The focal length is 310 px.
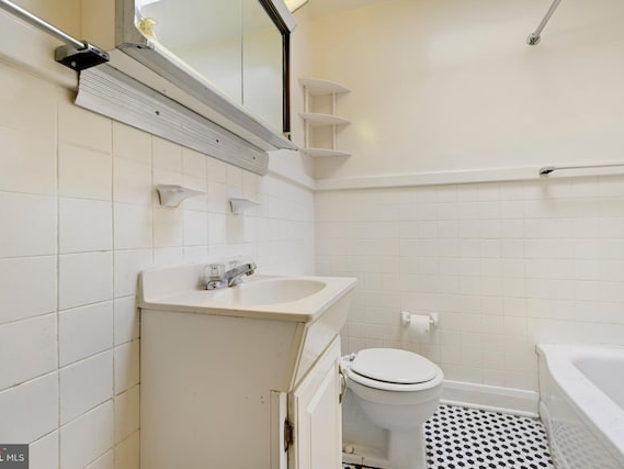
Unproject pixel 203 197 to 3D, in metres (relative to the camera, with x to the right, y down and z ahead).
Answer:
(-0.37, -0.13, 1.04)

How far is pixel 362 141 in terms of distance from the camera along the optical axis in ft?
6.97

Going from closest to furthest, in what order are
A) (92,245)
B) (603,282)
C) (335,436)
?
1. (92,245)
2. (335,436)
3. (603,282)

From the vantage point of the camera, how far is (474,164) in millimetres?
1921

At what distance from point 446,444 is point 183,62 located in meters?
1.97

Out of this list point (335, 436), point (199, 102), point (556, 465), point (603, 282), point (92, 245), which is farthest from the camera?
point (603, 282)

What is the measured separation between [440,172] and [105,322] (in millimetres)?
1897

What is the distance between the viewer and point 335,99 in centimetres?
216

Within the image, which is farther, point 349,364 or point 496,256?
point 496,256

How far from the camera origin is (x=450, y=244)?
1953 millimetres

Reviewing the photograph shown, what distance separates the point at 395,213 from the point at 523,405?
4.41ft

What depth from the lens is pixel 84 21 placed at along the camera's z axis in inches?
25.8

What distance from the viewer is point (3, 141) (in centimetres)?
53

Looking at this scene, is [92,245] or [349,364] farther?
[349,364]

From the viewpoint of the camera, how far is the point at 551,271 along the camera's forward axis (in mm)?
1804

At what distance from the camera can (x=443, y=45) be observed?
1.98 metres

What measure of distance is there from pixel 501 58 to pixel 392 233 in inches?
48.7

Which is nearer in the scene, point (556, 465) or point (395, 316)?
point (556, 465)

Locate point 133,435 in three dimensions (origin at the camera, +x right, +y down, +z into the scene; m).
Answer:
(-0.46, 0.51, 0.77)

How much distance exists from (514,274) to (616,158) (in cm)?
80

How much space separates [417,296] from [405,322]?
189mm

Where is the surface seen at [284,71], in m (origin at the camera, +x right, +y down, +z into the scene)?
(-0.14, -0.83, 1.56)

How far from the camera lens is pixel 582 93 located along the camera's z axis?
1.78 metres
